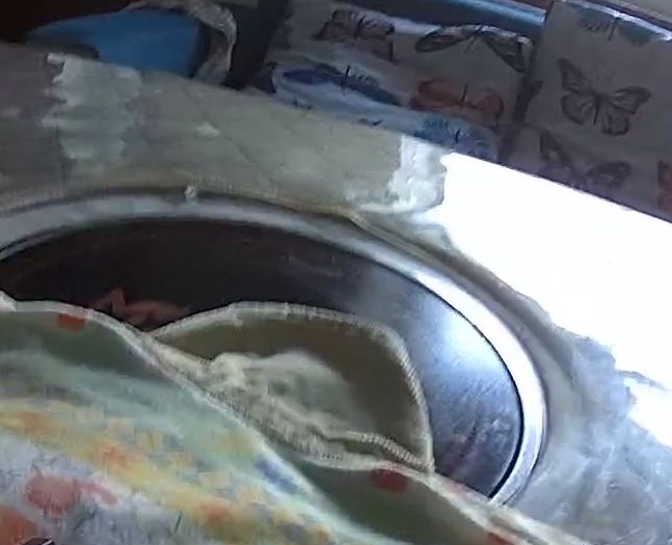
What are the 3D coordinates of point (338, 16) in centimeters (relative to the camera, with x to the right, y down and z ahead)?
(0.7, -63.9, 184.7)

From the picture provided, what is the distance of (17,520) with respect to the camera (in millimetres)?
154

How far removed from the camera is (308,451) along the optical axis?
215mm

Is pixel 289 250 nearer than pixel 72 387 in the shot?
No

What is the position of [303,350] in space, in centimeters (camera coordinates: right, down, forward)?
(-1.1, 2.6, 25.8)

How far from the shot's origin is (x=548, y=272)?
0.41 meters

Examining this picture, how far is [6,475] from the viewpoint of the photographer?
169mm

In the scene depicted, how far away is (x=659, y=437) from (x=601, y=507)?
0.197 ft

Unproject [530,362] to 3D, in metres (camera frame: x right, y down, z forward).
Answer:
(0.082, 0.037, 0.318)

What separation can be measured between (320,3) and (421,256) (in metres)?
1.63

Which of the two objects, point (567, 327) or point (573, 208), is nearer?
point (567, 327)

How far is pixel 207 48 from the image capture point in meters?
1.76

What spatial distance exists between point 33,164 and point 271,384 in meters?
0.26

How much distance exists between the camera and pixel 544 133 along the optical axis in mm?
1706

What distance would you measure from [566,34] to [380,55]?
1.449 feet

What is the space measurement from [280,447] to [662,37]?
168.8 cm

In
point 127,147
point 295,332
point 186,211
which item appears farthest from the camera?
point 127,147

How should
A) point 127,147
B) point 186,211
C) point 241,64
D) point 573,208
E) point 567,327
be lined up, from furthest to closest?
1. point 241,64
2. point 573,208
3. point 127,147
4. point 186,211
5. point 567,327

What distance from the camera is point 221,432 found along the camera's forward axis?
20.8 cm

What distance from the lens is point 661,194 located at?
63.23 inches

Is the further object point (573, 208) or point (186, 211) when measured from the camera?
point (573, 208)

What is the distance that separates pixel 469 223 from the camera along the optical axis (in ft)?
1.48
